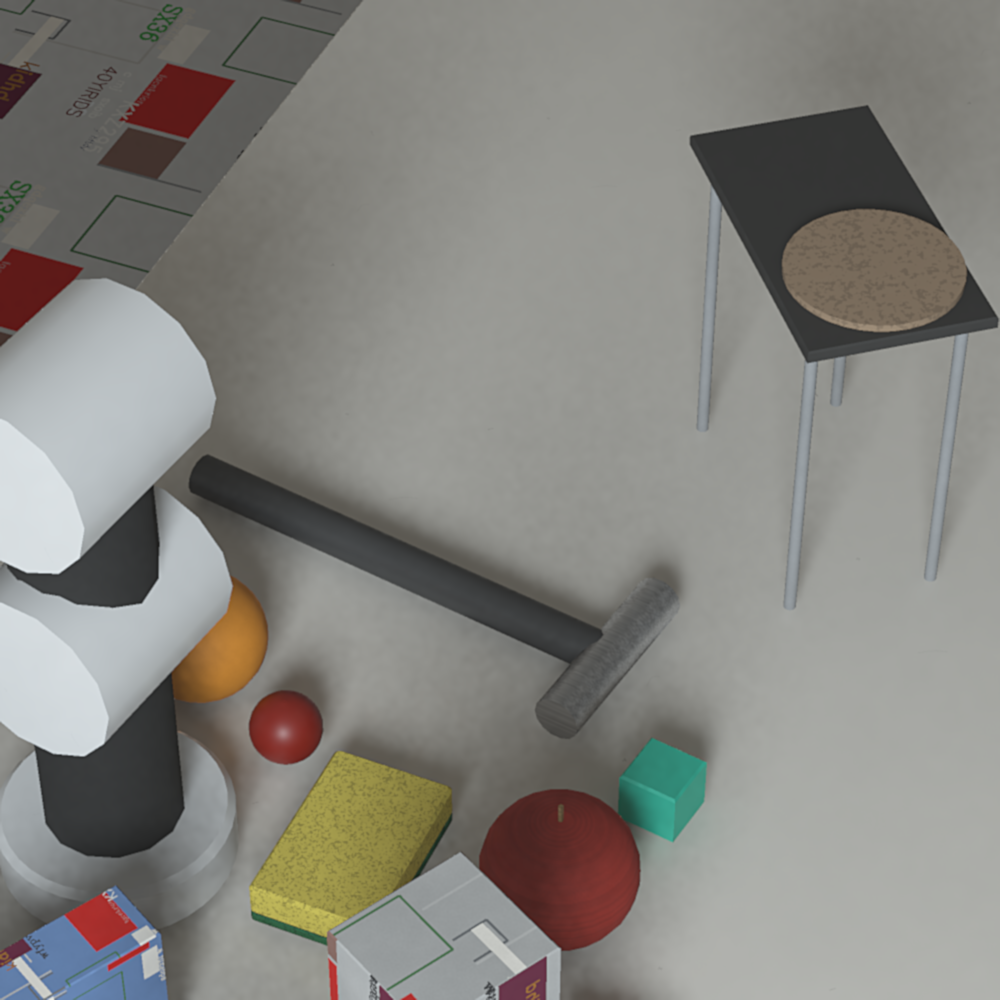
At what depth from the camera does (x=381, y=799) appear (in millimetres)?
1675

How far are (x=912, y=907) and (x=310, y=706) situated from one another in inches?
13.05

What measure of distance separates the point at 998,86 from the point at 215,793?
822 millimetres

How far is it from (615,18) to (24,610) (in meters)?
0.878

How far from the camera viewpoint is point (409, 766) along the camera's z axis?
172.6cm

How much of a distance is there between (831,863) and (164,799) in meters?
0.347

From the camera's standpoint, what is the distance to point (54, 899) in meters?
1.624

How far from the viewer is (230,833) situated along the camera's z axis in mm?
1653

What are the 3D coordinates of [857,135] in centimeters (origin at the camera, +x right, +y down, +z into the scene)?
(19.8, -20.2, 179.4)

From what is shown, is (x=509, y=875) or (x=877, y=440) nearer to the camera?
(x=509, y=875)

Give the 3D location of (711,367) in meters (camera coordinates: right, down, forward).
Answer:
(0.124, -0.077, 1.888)

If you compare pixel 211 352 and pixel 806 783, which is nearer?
pixel 806 783

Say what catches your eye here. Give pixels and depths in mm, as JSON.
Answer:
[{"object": "hammer", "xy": [462, 591], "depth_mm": 1790}, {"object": "coaster", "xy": [874, 270], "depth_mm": 1701}]

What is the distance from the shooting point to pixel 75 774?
1.592 m

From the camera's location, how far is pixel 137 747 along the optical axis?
158.5 centimetres

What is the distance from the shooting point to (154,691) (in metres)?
1.573

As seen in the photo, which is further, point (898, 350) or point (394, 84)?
point (394, 84)

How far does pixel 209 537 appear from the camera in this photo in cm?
156.3
